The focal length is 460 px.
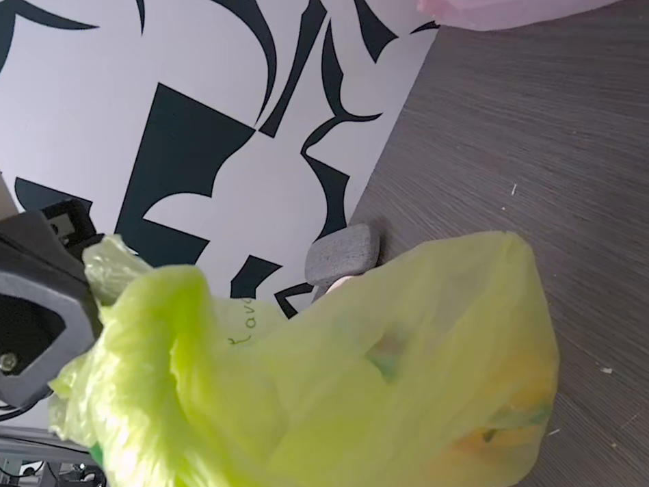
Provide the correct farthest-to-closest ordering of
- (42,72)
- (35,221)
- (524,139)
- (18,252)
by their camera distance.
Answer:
(42,72) > (524,139) > (35,221) > (18,252)

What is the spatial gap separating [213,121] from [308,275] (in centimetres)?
23.2

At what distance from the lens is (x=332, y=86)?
668 mm

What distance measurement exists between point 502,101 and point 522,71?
1.14 inches

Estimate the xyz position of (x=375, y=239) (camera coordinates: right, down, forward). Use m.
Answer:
(0.061, -0.001, 0.571)

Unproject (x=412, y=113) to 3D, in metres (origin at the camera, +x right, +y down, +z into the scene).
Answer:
(0.111, -0.152, 0.615)

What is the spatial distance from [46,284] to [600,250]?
356 mm

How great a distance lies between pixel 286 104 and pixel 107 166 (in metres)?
0.245

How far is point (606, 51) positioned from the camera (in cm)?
39.5

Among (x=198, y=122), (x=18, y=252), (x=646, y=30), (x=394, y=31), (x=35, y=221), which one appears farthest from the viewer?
(x=394, y=31)

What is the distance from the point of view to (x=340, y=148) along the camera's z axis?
2.308 ft

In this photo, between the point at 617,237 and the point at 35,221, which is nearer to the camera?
the point at 35,221

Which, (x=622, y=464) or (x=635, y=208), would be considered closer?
(x=622, y=464)

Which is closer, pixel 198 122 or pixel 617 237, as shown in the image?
pixel 617 237

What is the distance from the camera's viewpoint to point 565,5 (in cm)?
43.8

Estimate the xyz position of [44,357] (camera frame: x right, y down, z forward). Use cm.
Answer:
(-10.5, 4.0, 16.7)

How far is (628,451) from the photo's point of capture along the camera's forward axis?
28.8 centimetres

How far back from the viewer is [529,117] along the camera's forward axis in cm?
44.3

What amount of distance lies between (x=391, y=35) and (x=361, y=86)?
7.1cm

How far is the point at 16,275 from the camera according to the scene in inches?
6.17

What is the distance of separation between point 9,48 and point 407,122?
1.511 ft

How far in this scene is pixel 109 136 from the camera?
0.588m

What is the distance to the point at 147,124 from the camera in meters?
0.599
